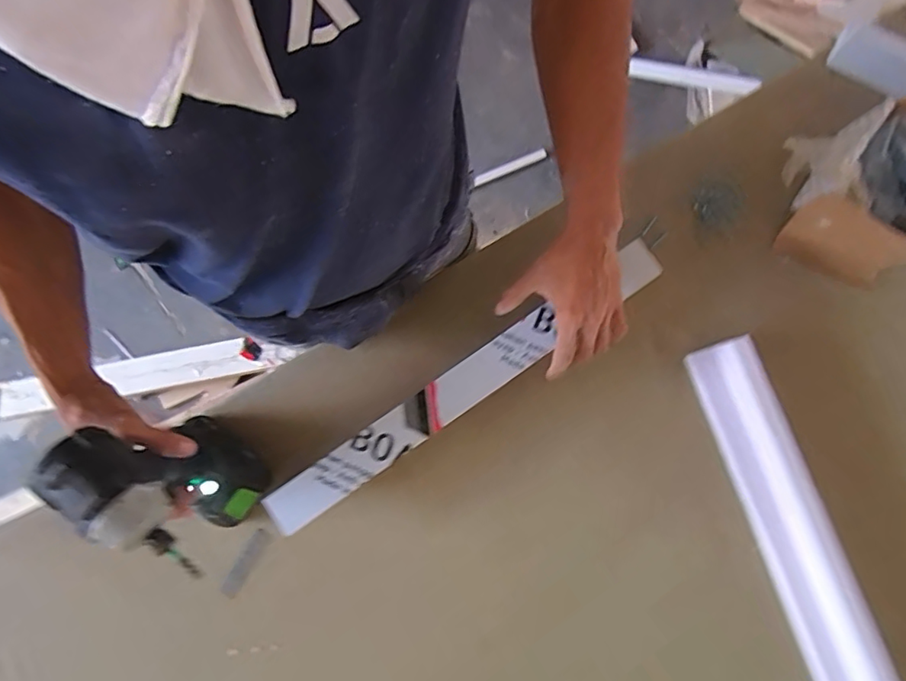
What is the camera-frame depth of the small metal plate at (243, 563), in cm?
65.1
